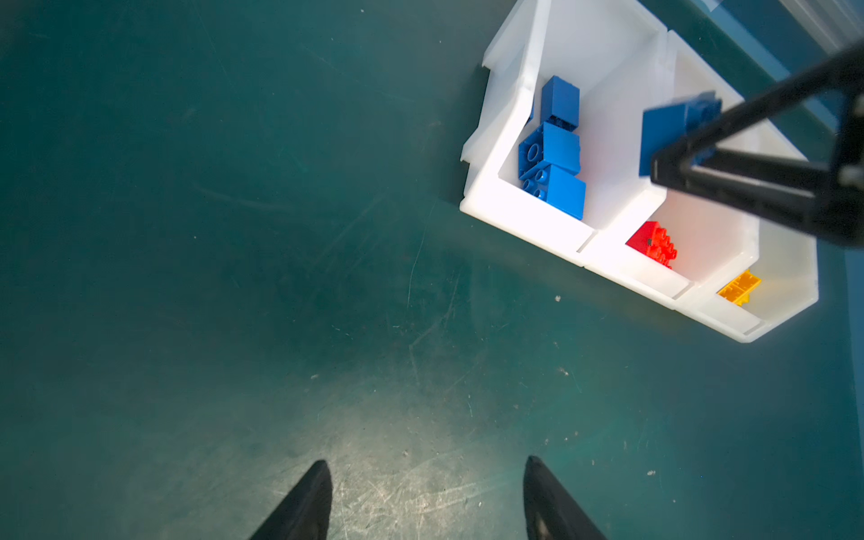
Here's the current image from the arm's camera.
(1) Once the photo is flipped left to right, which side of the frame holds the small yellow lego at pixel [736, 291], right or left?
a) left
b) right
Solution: a
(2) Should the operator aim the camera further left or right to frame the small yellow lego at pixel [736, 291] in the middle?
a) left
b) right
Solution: b
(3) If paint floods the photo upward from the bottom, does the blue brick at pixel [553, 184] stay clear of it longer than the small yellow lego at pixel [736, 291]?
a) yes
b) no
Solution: a
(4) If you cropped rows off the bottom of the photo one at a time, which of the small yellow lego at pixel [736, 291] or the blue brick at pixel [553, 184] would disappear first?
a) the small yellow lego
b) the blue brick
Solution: a
